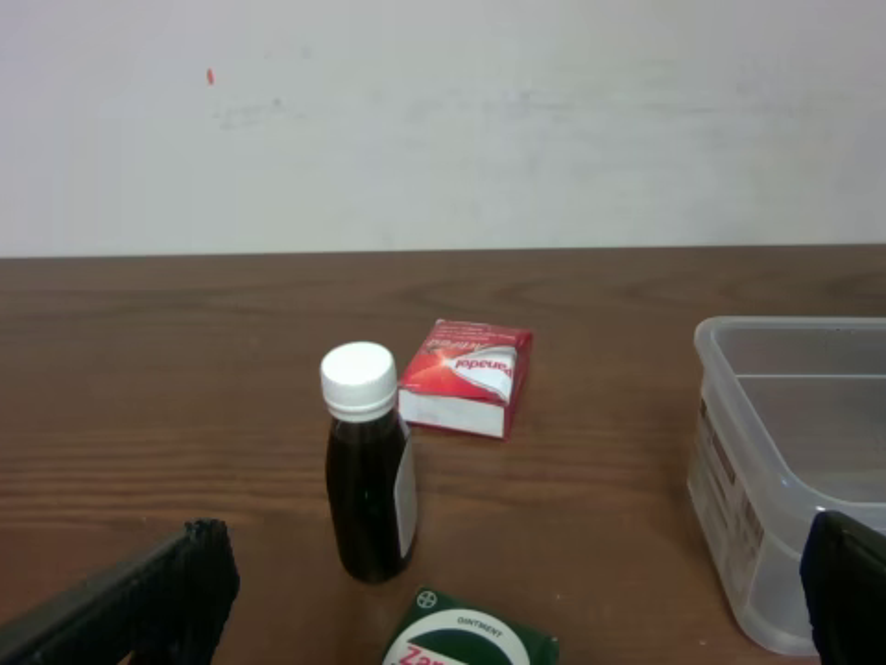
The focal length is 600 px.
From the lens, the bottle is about 24.8 centimetres away.
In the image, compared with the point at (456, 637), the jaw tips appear higher.
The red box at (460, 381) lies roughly 27.2 centimetres from the fingertips.
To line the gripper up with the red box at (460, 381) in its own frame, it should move 2.8 centimetres left and 11.5 centimetres down.
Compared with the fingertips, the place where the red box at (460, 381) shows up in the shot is higher.
